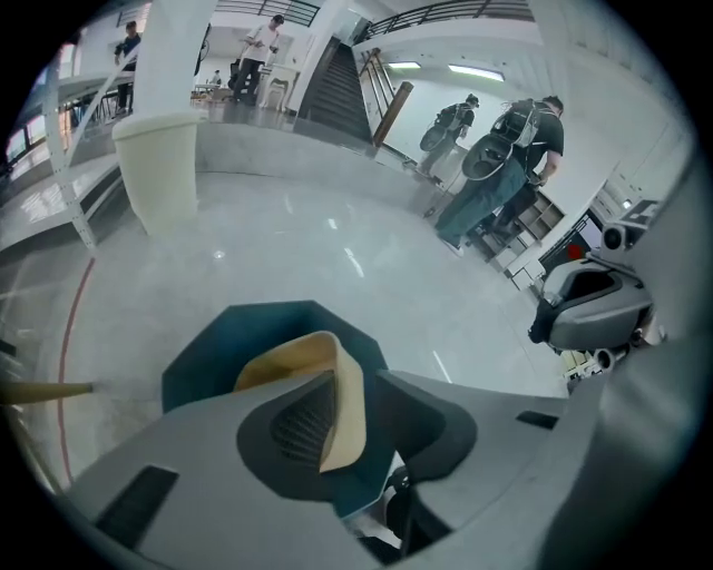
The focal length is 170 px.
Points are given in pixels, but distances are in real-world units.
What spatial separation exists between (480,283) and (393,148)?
4405mm

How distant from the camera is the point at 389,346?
1.850 ft

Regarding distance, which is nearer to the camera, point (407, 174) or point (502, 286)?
point (407, 174)

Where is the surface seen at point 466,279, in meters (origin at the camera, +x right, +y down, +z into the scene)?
(0.877, -0.029, 1.221)

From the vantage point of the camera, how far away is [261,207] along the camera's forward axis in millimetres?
707

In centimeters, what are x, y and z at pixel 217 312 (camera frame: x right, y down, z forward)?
(-39.3, 8.1, 38.8)

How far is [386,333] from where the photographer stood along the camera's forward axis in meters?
0.590

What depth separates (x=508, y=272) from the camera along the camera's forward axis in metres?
2.104

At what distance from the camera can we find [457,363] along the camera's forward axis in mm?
649

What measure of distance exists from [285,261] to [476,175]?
1582mm

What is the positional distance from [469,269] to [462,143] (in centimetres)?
248.5

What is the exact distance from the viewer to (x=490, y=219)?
1692 mm

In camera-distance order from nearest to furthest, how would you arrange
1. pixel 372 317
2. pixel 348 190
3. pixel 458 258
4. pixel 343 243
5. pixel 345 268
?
pixel 372 317 → pixel 345 268 → pixel 343 243 → pixel 348 190 → pixel 458 258

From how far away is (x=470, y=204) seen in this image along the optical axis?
1269mm

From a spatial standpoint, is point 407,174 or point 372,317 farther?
point 407,174

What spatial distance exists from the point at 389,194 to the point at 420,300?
1.095m

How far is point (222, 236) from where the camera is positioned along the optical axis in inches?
20.70
